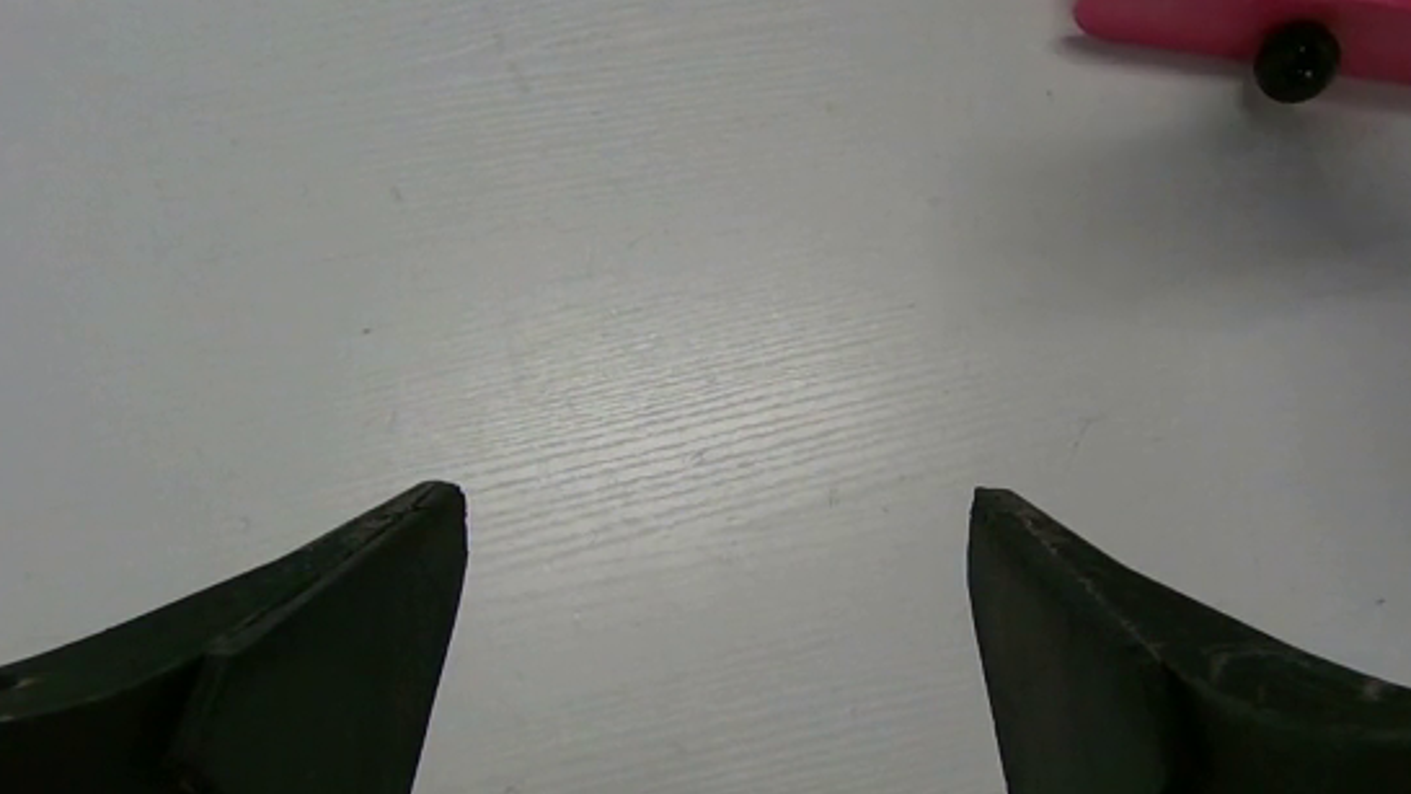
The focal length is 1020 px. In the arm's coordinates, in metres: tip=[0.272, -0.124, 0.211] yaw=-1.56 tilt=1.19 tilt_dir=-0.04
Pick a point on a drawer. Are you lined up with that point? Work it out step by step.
Drawer: pixel (1389, 24)
Going straight down, the gripper lands at: (653, 624)
Offset right in the picture ≈ 0.273 m
Offset up in the picture ≈ 0.226 m
Picture right, in the arm's axes = (cos(yaw), sin(yaw)) = (cos(-1.56), sin(-1.56)) = (0.011, -1.000)
Picture up, in the arm's axes = (-sin(yaw), cos(yaw)) = (1.000, 0.011)
Move = offset right × picture right + offset up × picture up = 0.273 × (0.011, -1.000) + 0.226 × (1.000, 0.011) = (0.229, -0.271) m
New position = tip + move = (0.272, -0.124) + (0.229, -0.271) = (0.501, -0.395) m
Length of the move = √(0.229² + (-0.271)²) = 0.355 m
Lined up (within 0.02 m)? 0.355 ≥ 0.02, so no
